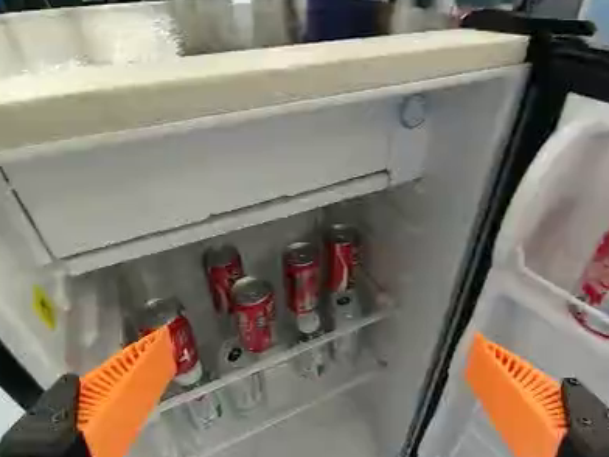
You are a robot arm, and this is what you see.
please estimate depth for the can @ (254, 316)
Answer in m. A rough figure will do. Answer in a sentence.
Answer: The z-distance from the camera to the can @ (254, 316) is 0.49 metres.
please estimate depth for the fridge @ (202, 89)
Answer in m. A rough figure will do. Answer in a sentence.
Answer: The z-distance from the camera to the fridge @ (202, 89) is 0.20 metres.
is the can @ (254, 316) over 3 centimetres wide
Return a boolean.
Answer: True
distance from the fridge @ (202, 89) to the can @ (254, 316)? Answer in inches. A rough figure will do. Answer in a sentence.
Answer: The vector from the fridge @ (202, 89) to the can @ (254, 316) has a length of 13 inches.
